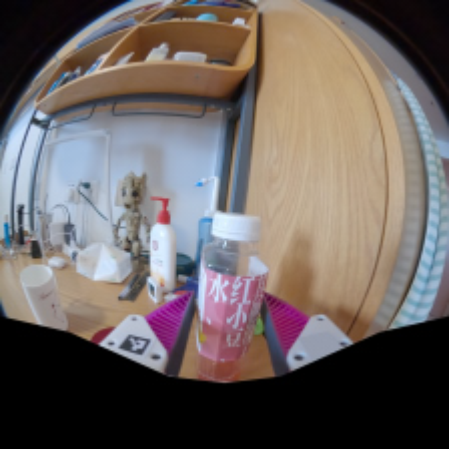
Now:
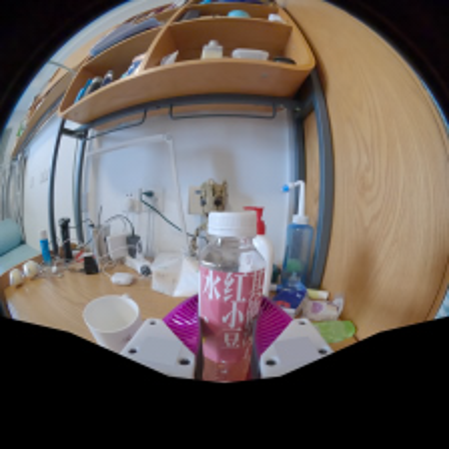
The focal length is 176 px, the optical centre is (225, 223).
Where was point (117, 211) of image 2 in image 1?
[60, 200]
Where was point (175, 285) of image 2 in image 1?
[95, 269]
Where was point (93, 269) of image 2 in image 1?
[37, 253]
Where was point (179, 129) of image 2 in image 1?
[120, 125]
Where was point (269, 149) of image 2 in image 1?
[198, 147]
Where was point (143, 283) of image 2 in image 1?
[72, 268]
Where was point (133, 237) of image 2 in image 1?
[68, 225]
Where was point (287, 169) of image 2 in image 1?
[213, 167]
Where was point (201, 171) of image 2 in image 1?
[132, 165]
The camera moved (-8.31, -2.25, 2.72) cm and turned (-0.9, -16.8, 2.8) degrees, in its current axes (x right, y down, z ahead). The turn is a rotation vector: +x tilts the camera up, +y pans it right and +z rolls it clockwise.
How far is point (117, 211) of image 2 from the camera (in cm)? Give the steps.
Match in image 1: (60, 200)
Lens distortion: too large to triangulate
Depth ~ 56.0 cm
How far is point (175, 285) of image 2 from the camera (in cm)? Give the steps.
Match in image 1: (95, 269)
Lens distortion: too large to triangulate
Depth ~ 35.4 cm
